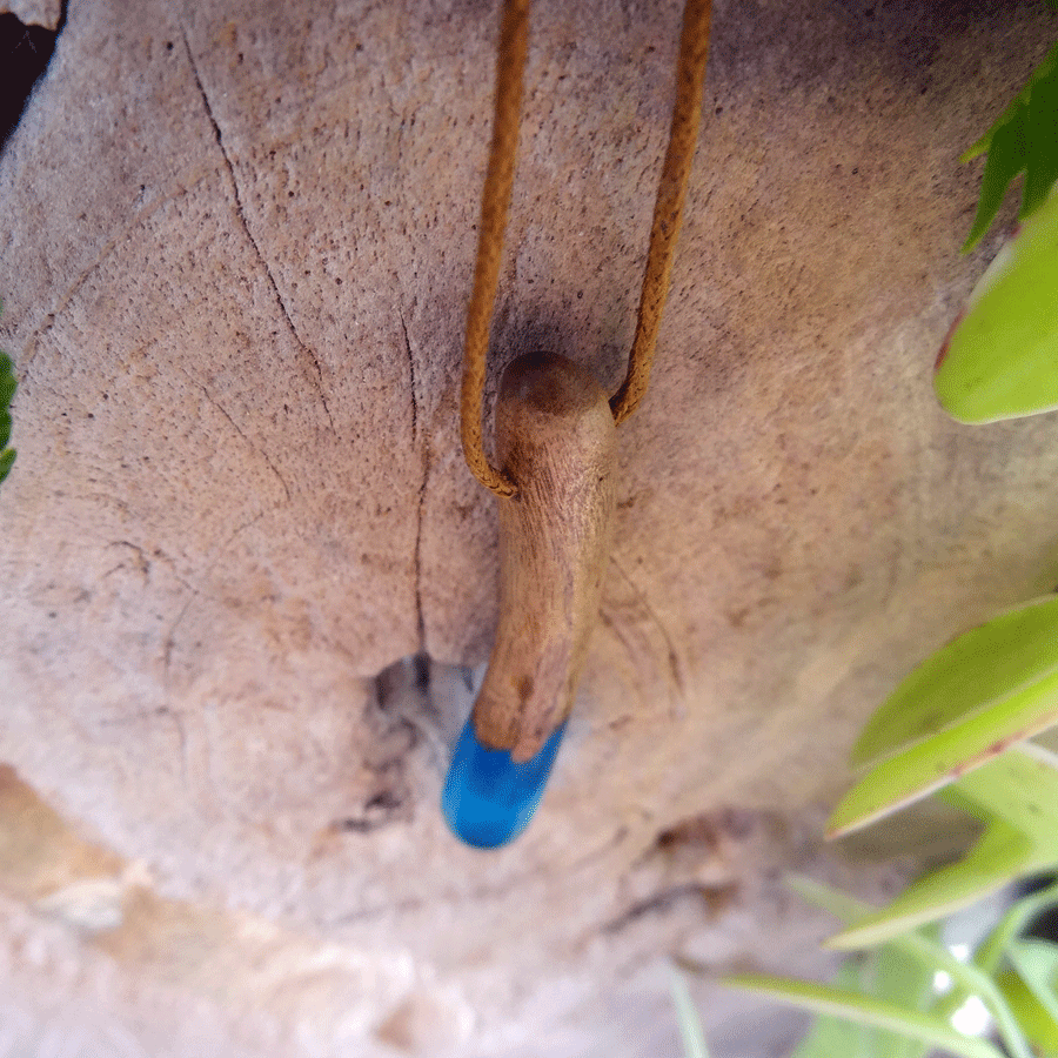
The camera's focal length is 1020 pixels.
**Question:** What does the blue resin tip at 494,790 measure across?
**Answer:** 0.9 centimeters

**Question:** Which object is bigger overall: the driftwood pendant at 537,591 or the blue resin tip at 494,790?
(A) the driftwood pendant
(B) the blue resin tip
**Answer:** (A)

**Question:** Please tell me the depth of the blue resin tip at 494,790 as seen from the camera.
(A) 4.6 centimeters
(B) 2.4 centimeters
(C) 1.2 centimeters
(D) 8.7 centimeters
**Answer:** (D)

